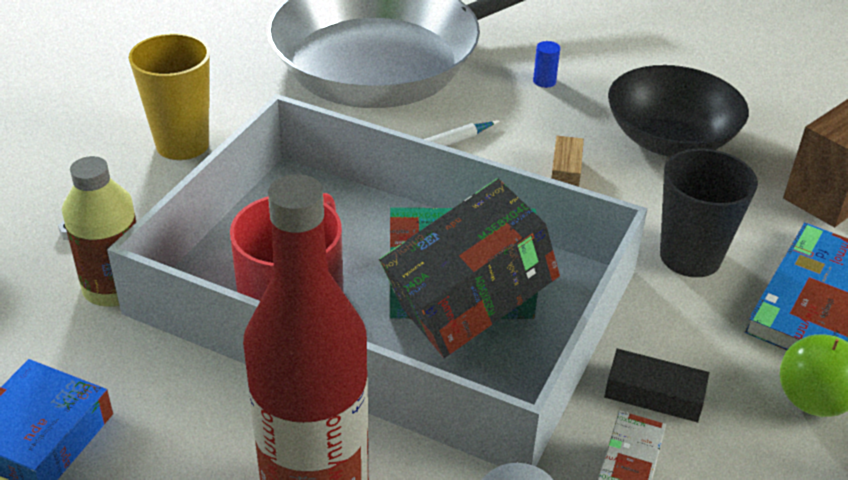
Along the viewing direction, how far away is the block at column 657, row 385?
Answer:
86.6 cm
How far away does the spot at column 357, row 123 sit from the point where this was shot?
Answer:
103.7 cm
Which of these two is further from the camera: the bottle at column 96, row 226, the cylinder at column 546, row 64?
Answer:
the cylinder
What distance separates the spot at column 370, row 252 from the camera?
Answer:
100.7 cm
